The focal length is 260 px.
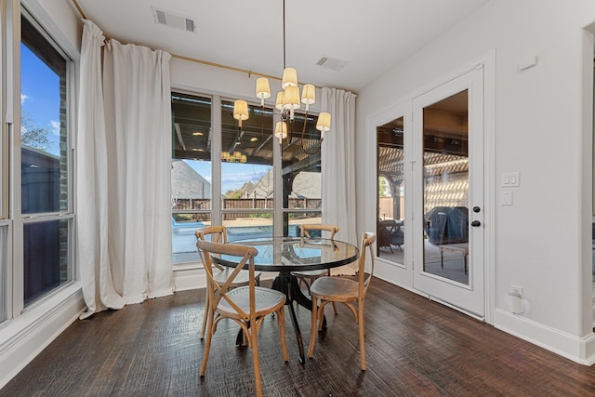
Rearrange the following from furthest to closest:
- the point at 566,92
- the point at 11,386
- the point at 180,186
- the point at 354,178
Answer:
the point at 354,178, the point at 180,186, the point at 566,92, the point at 11,386

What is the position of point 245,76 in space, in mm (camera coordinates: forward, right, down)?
(3732, -734, -1731)

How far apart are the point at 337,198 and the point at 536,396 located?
295cm

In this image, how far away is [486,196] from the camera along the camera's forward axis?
8.08 ft

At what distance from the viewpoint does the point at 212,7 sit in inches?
99.0

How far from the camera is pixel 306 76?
384cm

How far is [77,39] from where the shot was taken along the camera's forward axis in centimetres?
263

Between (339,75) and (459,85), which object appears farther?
(339,75)

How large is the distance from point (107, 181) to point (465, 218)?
3.80 meters

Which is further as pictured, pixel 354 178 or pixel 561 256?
pixel 354 178

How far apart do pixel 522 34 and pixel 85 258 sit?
4.43 m

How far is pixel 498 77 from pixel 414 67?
112 cm

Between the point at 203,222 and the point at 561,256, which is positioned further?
the point at 203,222

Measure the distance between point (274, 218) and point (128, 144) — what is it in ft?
6.88

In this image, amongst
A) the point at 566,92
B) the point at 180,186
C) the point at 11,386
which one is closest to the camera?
the point at 11,386

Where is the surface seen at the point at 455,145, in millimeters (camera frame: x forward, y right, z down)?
(2838, 1703, -573)

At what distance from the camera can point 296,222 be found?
4.20 m

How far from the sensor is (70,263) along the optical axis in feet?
8.90

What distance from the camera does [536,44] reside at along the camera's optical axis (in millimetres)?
2096

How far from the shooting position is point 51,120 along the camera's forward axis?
2439 millimetres

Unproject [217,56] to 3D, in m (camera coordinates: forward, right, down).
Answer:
(3.37, -1.03, -1.83)

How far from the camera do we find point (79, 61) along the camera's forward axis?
8.92 ft

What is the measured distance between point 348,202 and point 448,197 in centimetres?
159
